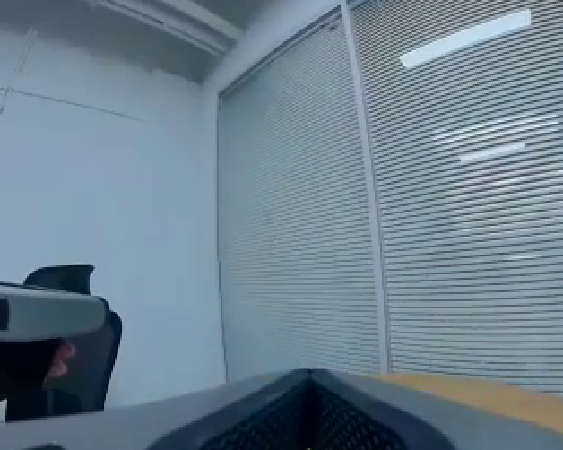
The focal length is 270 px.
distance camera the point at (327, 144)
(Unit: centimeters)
The depth is 118.5 cm.
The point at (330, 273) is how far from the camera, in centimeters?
111.2 cm.
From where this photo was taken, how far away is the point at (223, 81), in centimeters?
About 191.8 cm.
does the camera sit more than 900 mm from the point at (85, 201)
yep
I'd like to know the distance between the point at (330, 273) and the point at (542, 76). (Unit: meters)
Around 1.065 m, point to point.
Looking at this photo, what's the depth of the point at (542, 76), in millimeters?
That's 566 mm.
